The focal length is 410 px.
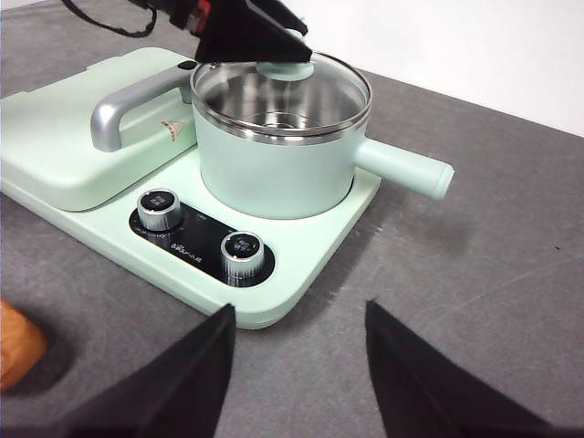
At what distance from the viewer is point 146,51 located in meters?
0.52

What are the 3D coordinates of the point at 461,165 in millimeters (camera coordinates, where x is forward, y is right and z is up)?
(559, 219, 71)

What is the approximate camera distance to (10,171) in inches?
13.94

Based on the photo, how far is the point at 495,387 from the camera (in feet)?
1.08

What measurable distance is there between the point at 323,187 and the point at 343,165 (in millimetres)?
25

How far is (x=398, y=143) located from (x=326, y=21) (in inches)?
12.67

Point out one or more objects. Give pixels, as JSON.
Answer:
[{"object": "lid", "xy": [284, 91]}]

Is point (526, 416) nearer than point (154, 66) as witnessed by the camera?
Yes

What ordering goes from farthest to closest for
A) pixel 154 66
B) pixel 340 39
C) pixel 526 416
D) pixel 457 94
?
pixel 340 39, pixel 457 94, pixel 154 66, pixel 526 416

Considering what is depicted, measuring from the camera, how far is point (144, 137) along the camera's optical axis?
0.38m

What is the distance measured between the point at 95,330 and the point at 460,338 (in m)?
0.31

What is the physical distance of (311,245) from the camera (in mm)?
347

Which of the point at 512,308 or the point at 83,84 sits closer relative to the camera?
the point at 512,308

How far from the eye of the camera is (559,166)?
0.58 m

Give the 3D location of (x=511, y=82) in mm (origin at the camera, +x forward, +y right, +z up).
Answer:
(665, 341, 218)

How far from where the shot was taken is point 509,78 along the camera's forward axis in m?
0.67

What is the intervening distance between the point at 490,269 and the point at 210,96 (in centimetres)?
32.2

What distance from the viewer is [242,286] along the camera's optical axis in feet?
1.01
